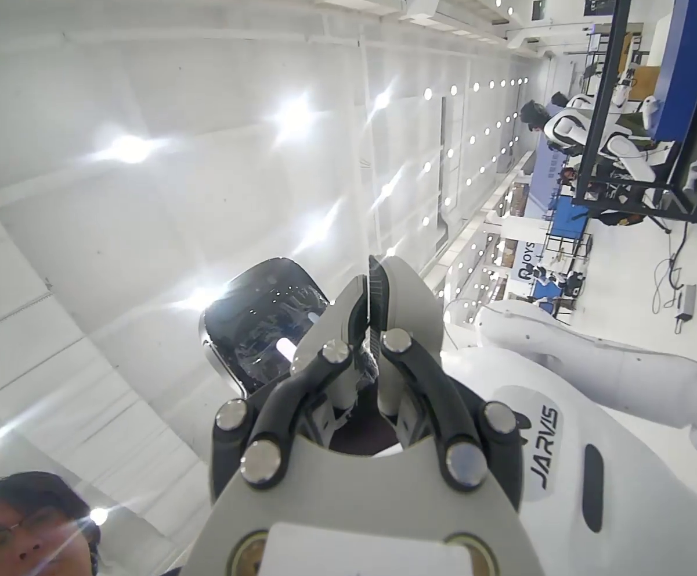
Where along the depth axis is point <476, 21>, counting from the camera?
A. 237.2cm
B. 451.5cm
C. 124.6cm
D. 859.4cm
B
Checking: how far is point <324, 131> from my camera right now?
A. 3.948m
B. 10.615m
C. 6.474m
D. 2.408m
A
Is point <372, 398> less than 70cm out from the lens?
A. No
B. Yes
B
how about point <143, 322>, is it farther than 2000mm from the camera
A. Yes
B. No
A
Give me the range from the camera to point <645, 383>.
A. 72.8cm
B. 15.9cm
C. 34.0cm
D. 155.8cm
C
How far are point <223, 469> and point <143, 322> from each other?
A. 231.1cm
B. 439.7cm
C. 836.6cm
B
